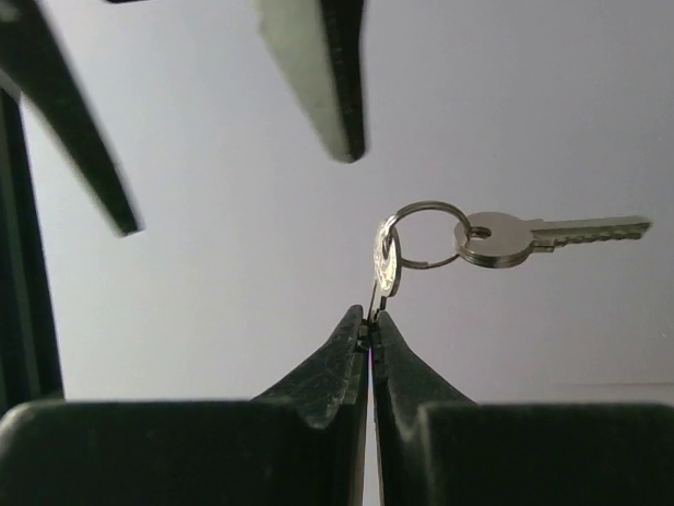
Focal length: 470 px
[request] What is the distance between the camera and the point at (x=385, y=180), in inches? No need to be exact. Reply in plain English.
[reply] Relative to the camera, the point at (x=385, y=180) sits at a depth of 25 inches.
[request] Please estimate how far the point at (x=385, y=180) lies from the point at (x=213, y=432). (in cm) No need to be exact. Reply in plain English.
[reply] The estimated distance from the point at (x=213, y=432) to the point at (x=385, y=180) is 61 centimeters.
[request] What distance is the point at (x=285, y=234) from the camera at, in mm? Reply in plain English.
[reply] From the lens, the point at (x=285, y=234) is about 661 millimeters away.
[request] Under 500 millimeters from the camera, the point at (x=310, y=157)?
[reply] no
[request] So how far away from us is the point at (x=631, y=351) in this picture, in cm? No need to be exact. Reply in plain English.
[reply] The point at (x=631, y=351) sits 57 centimeters from the camera.
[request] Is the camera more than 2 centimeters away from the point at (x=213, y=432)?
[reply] yes
